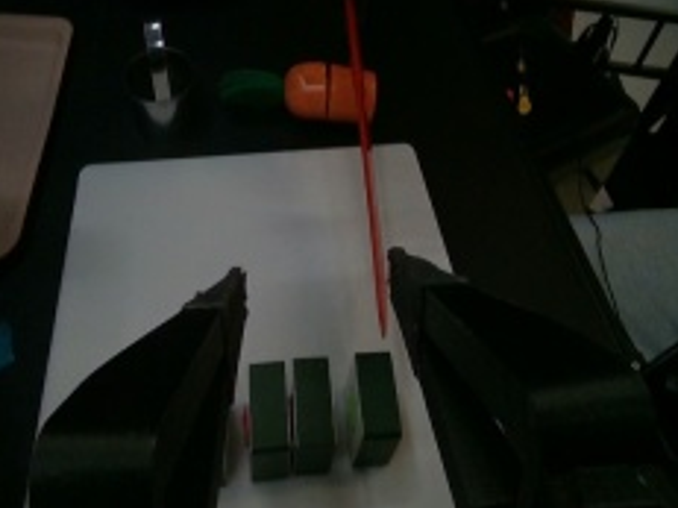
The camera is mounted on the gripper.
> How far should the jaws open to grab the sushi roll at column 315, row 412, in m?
Roughly 0.017 m.
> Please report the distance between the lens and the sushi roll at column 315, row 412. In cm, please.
21.5 cm.
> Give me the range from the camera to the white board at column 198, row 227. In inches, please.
It's 12.0 in away.
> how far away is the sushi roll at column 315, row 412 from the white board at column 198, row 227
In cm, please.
Close to 13.4 cm.
